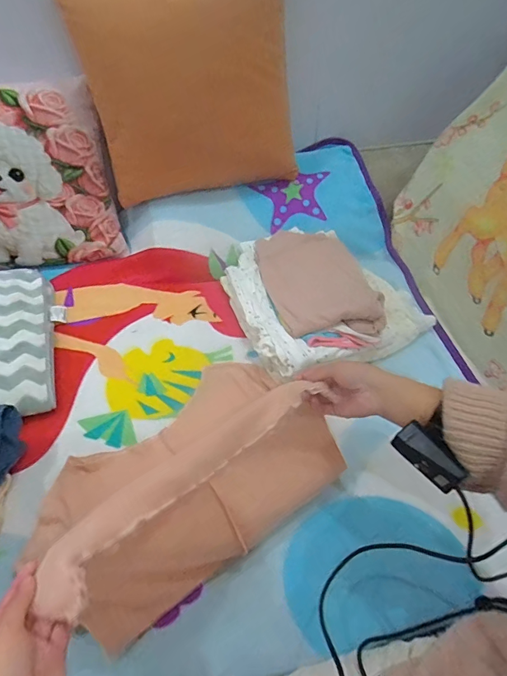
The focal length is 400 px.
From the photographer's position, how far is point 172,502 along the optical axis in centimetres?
45.1

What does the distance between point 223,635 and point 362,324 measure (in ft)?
1.630

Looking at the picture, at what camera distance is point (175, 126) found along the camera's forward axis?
0.762 meters

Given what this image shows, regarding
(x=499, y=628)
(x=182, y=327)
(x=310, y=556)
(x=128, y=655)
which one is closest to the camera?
(x=499, y=628)

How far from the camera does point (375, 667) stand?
0.421 metres

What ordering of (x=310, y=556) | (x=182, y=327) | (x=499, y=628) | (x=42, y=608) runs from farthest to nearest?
(x=182, y=327)
(x=310, y=556)
(x=499, y=628)
(x=42, y=608)

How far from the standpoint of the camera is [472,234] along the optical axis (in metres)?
0.695

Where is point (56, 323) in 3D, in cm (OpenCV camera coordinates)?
(-38.2, -3.0, 80.6)

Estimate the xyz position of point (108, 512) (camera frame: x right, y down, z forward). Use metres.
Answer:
(-0.143, 0.172, 0.417)

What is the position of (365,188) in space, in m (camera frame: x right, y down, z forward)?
(0.259, -0.346, 0.899)

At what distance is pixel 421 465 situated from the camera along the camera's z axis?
398 mm

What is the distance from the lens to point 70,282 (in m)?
0.893

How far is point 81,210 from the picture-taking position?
2.766 ft

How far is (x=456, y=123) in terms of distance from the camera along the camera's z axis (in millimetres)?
748

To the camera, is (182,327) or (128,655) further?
(182,327)

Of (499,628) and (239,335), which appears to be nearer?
(499,628)

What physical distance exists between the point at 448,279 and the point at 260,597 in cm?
62.4

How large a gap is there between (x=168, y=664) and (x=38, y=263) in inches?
30.03

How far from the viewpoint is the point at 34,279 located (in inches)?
33.31

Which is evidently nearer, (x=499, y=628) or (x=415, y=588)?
(x=499, y=628)

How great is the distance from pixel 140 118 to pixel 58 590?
2.445 feet

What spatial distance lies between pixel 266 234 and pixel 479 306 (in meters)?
0.444

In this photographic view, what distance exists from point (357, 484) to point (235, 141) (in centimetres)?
66.6
